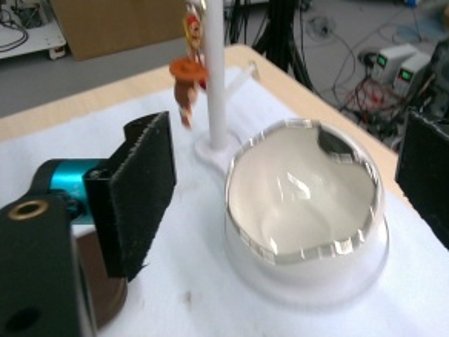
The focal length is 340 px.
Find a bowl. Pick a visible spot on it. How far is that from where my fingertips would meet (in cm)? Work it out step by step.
Where the fingertips would meet: at (285, 171), depth ≈ 11.2 cm
Bowl: at (308, 233), depth ≈ 30.2 cm
Ahead = object depth - fingertip depth = 30.2 - 11.2 = 19.0 cm
Right of the fingertips ≈ 3.5 cm
Down from the fingertips ≈ 6.7 cm
Total distance = √(ahead² + right² + down²) = √(19.0² + 3.5² + 6.7²) = 20.4 cm
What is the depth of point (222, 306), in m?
0.29
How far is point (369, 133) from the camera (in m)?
1.42
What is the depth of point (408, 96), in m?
1.58
